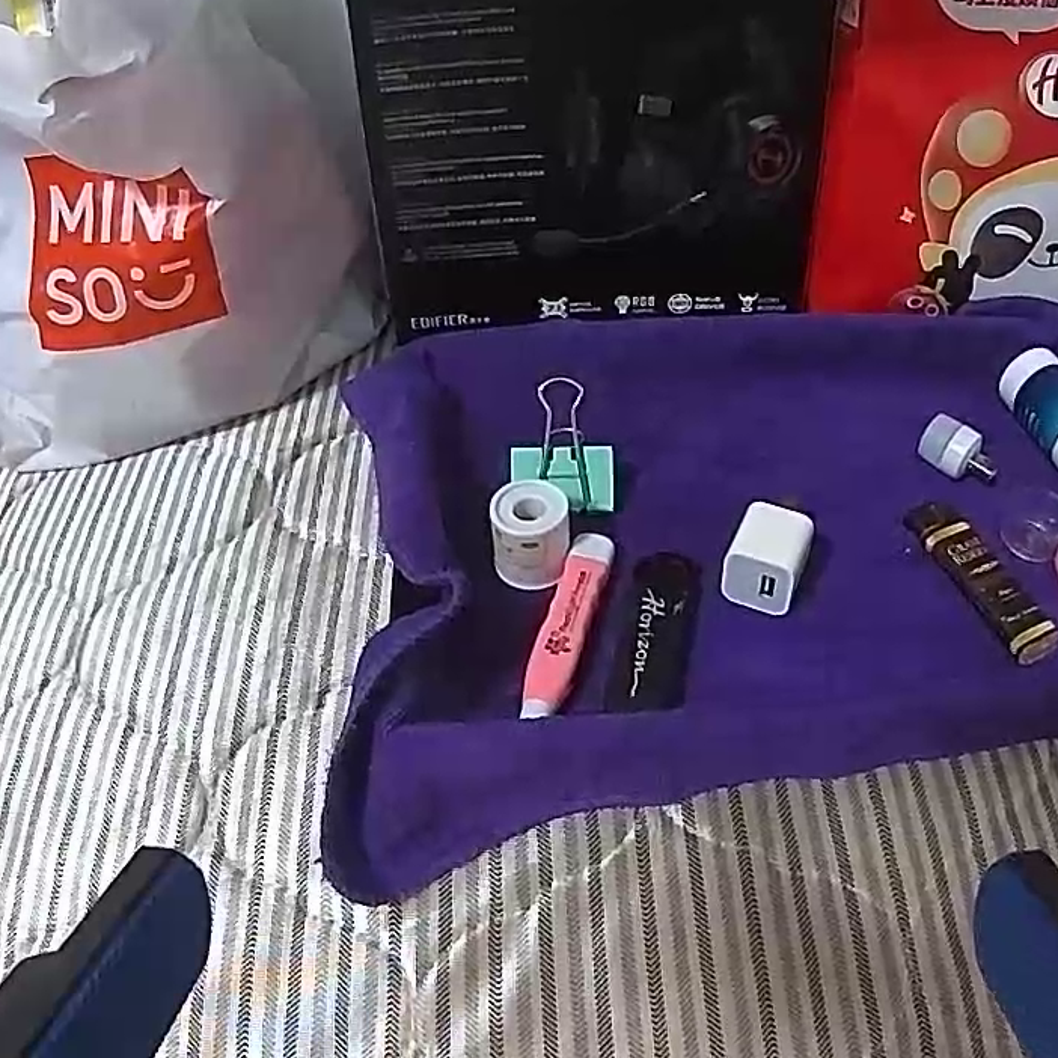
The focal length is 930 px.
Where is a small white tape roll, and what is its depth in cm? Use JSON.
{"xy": [528, 516], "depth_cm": 34.0}
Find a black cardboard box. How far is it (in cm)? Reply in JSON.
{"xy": [587, 67], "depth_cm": 34.7}
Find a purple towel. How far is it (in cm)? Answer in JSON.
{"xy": [721, 413], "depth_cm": 40.7}
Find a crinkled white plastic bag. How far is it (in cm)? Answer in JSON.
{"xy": [134, 250], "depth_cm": 30.9}
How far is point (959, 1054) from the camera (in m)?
0.235
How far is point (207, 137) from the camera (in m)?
0.286
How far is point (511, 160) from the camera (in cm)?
37.9
